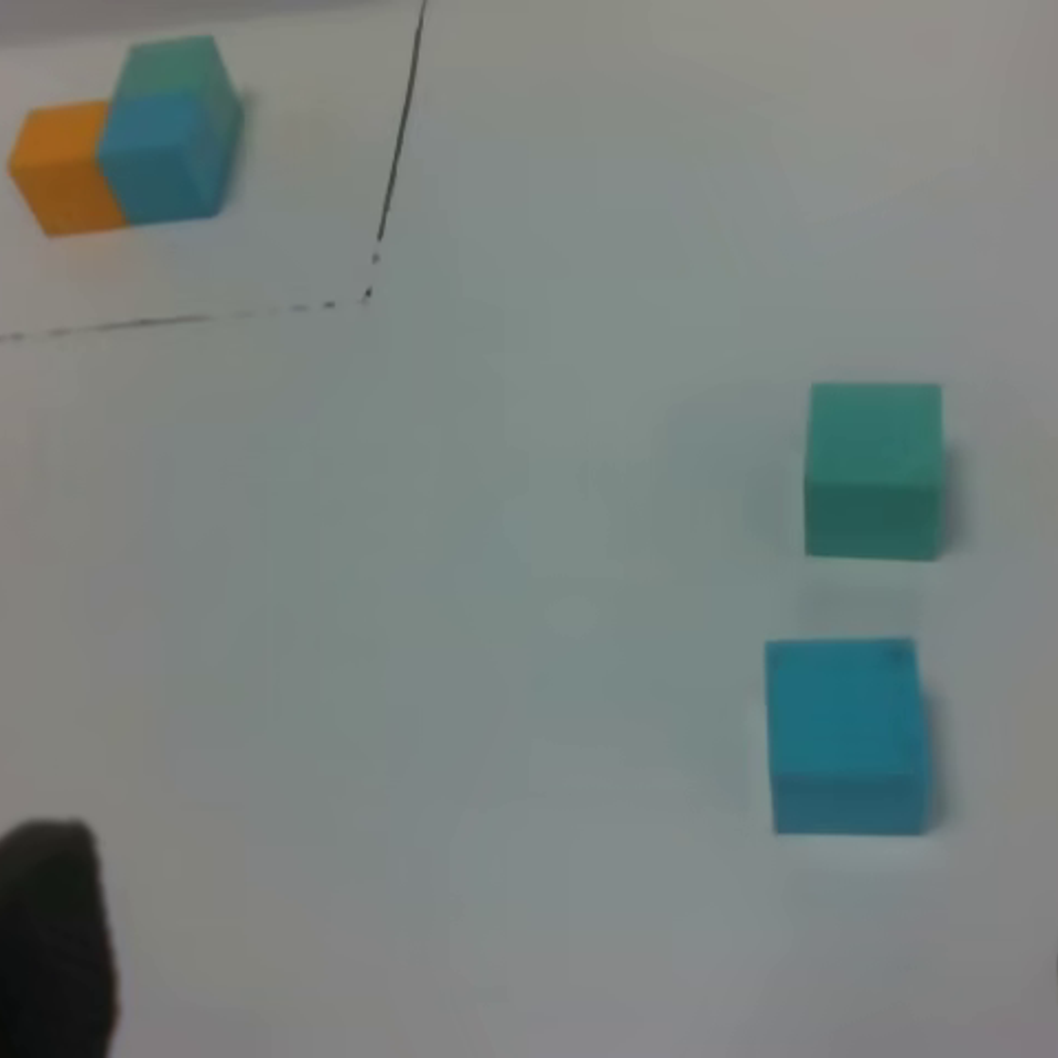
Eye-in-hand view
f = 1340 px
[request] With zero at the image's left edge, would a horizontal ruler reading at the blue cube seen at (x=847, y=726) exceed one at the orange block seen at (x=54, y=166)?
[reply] Yes.
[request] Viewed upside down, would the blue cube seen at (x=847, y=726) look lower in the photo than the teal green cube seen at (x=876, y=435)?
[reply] No.
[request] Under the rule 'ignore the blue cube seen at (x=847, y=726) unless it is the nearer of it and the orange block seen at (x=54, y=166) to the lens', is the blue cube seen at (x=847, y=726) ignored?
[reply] No.
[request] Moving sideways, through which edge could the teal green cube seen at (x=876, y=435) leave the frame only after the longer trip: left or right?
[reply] Left.
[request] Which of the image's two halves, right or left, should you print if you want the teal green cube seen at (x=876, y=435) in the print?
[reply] Right.
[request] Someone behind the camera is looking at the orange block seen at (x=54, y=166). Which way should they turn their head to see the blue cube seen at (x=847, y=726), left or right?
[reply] Right.
